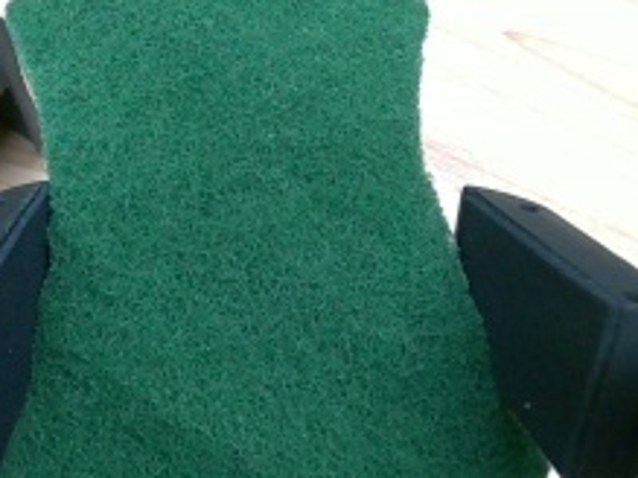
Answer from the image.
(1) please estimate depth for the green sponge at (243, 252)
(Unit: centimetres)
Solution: The depth is 8 centimetres.
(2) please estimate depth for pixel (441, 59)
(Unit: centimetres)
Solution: The depth is 21 centimetres.
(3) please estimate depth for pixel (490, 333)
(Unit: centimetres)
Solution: The depth is 9 centimetres.
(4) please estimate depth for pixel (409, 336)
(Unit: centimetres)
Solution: The depth is 9 centimetres.
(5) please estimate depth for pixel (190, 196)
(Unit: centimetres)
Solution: The depth is 8 centimetres.
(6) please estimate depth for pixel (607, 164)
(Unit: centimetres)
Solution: The depth is 20 centimetres.
